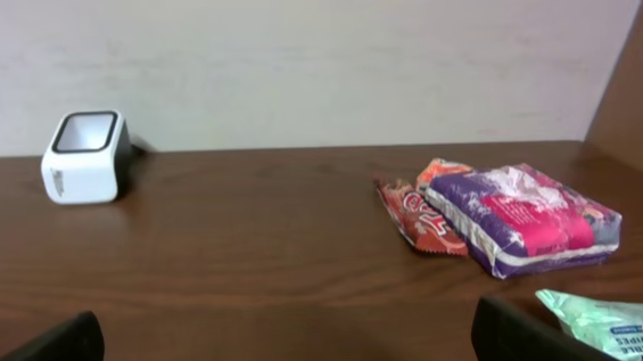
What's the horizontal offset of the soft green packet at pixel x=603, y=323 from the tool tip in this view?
223 millimeters right

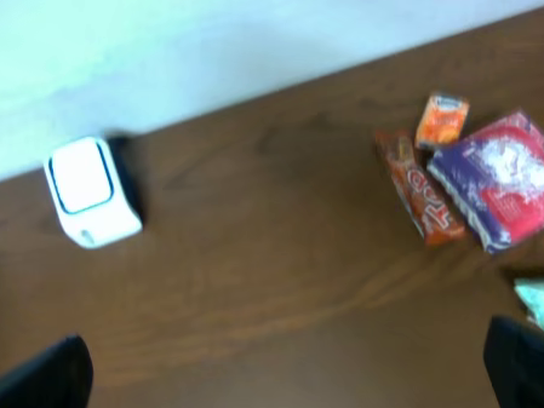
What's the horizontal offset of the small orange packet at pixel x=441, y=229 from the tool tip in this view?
193 millimeters right

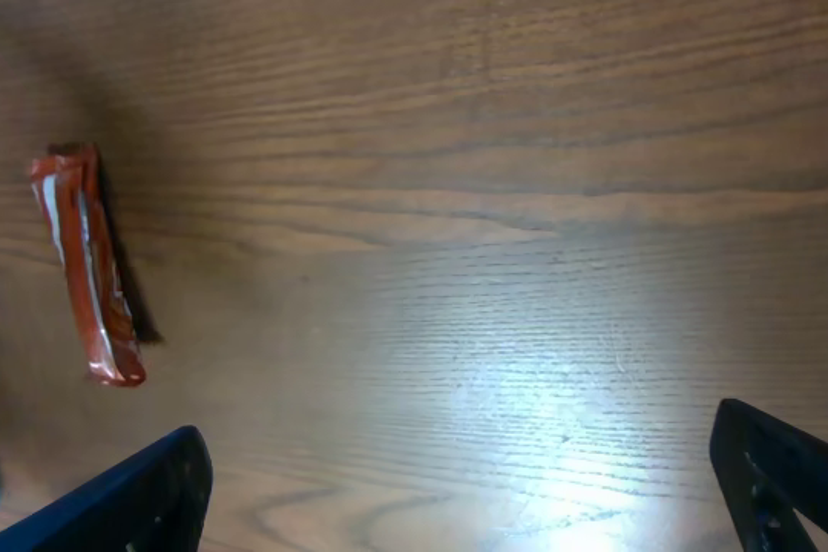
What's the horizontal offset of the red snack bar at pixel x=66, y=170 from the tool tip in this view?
254 millimeters left

